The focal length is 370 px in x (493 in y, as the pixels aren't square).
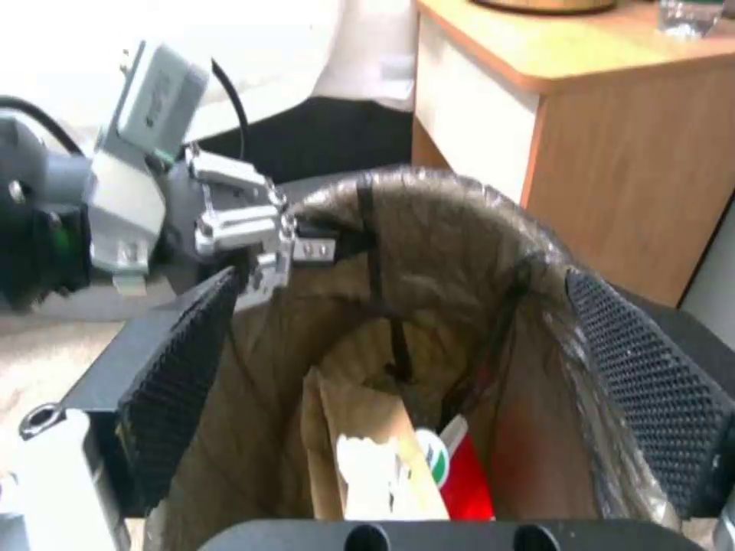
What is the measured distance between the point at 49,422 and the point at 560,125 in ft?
1.261

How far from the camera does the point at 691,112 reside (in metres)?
0.369

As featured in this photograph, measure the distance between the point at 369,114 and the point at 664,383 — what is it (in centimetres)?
66.4

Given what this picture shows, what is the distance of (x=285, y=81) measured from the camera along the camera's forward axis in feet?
1.869

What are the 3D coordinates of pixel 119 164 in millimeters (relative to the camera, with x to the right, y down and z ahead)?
(-100, -32, 148)

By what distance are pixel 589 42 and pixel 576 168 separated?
0.103 metres

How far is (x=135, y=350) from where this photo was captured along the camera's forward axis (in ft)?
0.265

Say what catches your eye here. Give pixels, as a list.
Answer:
- crumpled brown paper bag [360,429]
- red-and-white paper cup [459,474]

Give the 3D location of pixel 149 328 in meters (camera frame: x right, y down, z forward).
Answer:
(-0.052, 0.010, 0.087)

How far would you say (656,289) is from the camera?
0.496 m

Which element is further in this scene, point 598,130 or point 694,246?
point 694,246

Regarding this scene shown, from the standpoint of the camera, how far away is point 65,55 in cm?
49.6

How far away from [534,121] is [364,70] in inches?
13.83

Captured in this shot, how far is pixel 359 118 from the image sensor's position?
2.285 ft

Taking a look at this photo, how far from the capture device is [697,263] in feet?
1.653

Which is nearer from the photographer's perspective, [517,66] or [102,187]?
[102,187]

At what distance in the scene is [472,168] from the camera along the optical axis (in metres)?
0.502

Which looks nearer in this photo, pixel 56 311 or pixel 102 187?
pixel 102 187
